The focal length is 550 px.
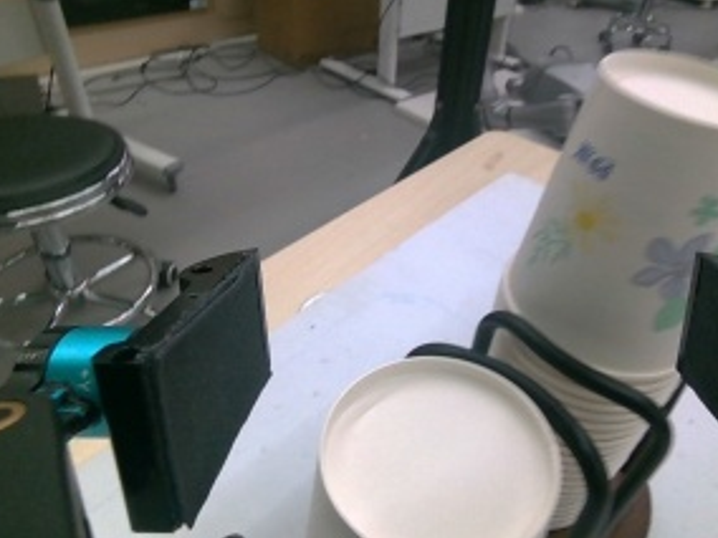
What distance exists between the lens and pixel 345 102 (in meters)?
2.154

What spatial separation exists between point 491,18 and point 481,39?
46 millimetres

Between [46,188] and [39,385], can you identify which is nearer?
[39,385]

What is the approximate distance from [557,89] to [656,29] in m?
1.797

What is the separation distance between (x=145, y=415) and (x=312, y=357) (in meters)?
0.262

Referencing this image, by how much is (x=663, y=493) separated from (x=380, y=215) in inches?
12.23

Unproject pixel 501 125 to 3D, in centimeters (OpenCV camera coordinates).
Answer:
(50.8, -51.1, 189.9)

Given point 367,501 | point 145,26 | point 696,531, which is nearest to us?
point 367,501

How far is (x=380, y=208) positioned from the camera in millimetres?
498

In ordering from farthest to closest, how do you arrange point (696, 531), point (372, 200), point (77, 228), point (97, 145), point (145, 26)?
point (145, 26) > point (77, 228) > point (97, 145) > point (372, 200) > point (696, 531)

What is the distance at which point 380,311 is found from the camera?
1.199 ft

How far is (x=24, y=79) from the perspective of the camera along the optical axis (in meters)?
2.042

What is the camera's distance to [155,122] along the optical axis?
1.935 metres

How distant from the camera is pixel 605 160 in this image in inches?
5.36

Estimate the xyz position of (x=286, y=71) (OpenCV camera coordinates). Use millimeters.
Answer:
(-296, -833, 2368)

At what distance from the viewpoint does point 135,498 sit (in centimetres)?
7.5

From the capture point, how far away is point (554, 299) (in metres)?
0.161

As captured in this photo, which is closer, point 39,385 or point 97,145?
point 39,385

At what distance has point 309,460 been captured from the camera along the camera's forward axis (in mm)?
274

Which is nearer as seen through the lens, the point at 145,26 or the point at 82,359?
the point at 82,359

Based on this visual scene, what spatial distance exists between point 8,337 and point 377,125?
4.370ft

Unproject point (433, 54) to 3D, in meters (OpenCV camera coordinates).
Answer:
(0.359, -1.019, 2.578)

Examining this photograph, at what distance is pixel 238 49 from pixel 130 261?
5.343ft
